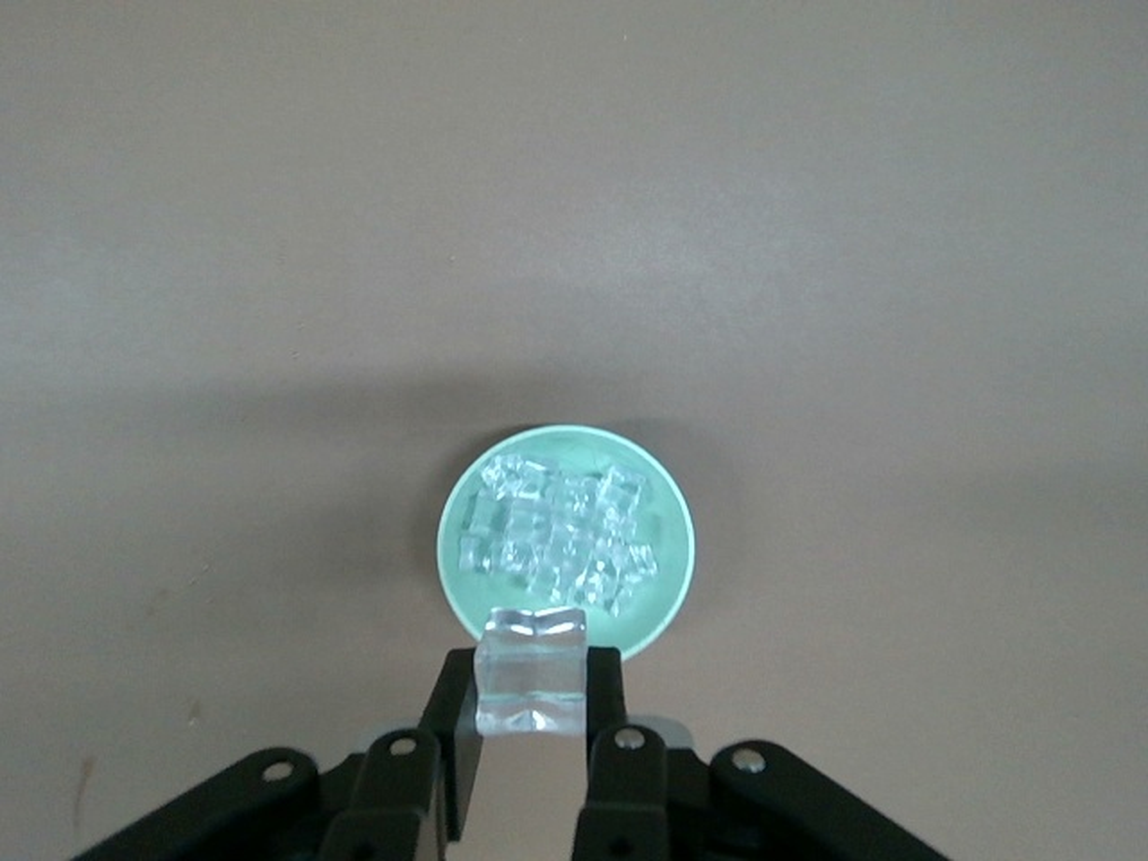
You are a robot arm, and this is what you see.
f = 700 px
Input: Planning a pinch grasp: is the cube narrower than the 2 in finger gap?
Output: Yep
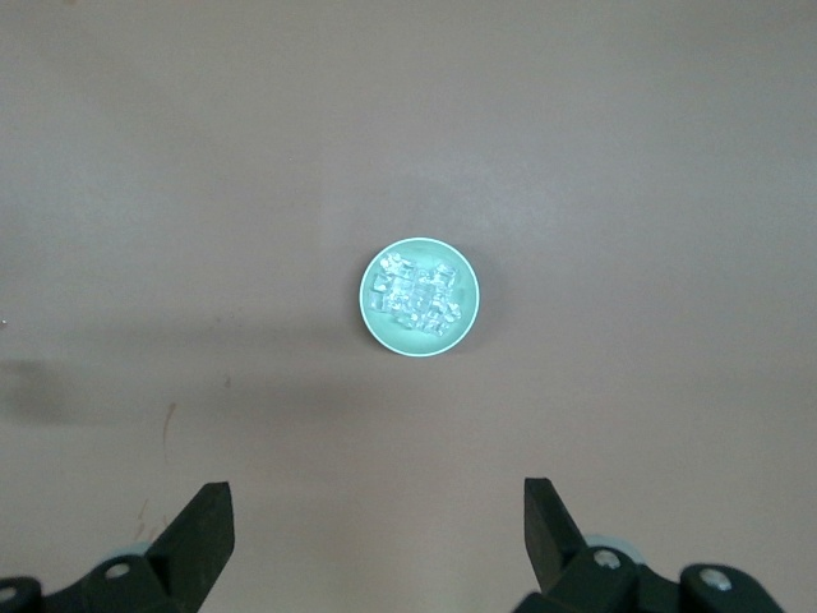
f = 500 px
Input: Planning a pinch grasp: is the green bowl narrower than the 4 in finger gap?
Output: Nope
